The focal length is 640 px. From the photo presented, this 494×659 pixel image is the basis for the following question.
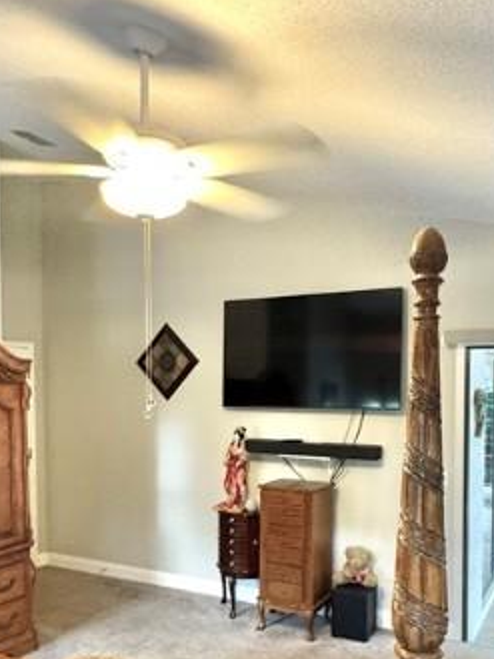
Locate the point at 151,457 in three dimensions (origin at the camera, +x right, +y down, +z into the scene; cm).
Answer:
(-77, 109, 525)

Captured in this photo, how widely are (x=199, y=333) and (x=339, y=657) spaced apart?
259cm

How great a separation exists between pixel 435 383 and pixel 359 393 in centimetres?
274

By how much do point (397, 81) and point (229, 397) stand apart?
3.08m

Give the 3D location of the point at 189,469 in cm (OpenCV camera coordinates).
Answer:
(-45, 115, 504)

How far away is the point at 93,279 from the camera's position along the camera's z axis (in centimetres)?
567

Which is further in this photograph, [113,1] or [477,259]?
[477,259]

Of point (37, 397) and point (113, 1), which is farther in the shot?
point (37, 397)

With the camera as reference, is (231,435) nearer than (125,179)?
No

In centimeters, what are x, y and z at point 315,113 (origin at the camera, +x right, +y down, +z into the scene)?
(28, -82, 260)

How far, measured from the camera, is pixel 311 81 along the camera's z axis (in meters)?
2.27

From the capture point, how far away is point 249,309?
187 inches

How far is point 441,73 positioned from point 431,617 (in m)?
1.53

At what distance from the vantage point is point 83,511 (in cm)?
560

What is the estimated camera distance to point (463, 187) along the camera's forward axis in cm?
321

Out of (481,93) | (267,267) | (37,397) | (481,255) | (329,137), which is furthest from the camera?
(37,397)

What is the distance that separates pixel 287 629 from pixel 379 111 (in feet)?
10.9

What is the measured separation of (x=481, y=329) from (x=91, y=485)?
3561mm

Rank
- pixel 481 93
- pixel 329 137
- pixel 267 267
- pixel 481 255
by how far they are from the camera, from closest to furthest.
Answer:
pixel 481 93 → pixel 329 137 → pixel 481 255 → pixel 267 267

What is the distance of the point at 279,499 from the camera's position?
4.11m

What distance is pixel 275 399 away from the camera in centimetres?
455

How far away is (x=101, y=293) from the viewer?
5.62m

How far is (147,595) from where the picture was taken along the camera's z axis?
484 cm
